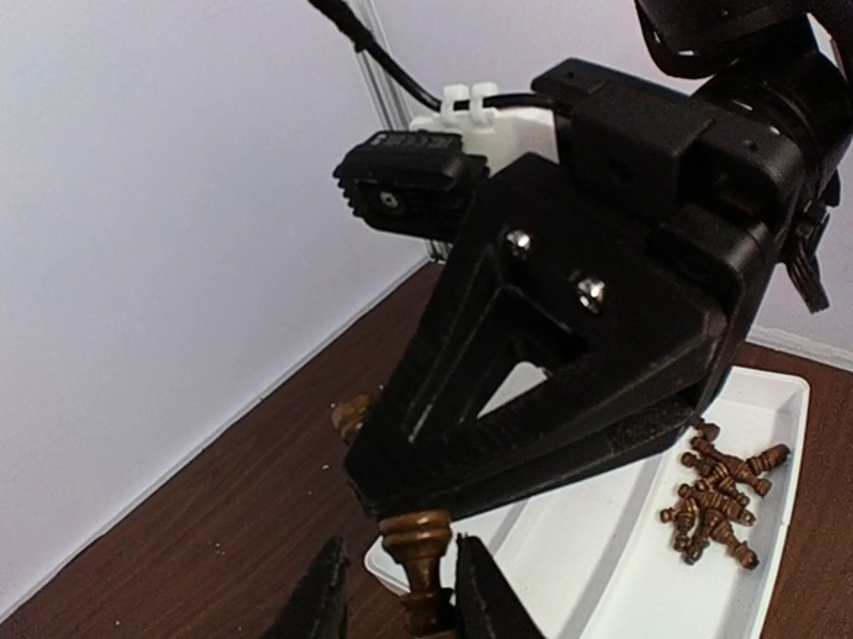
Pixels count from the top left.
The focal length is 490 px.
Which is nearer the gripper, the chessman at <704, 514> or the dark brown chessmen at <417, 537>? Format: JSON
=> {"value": "dark brown chessmen"}
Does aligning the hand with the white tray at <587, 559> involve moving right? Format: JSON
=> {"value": true}
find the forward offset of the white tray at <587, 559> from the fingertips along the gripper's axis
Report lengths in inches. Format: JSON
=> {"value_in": 5.5}
